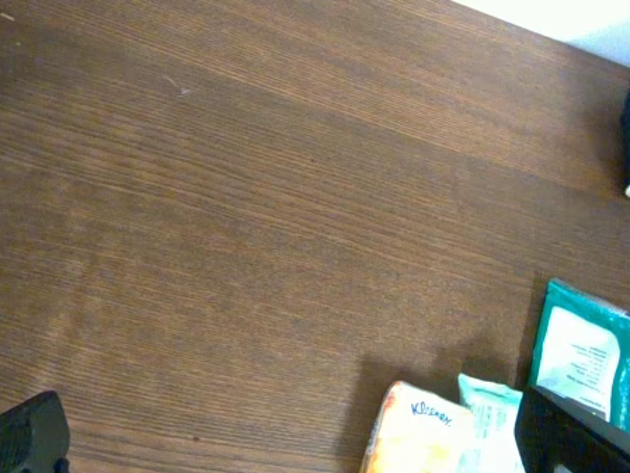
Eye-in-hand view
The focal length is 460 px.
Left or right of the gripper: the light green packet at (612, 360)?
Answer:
Right.
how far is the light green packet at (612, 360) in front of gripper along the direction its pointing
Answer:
Approximately 20.2 cm.
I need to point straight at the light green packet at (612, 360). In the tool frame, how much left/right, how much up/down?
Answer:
Right: 24.1 cm / down: 15.1 cm.
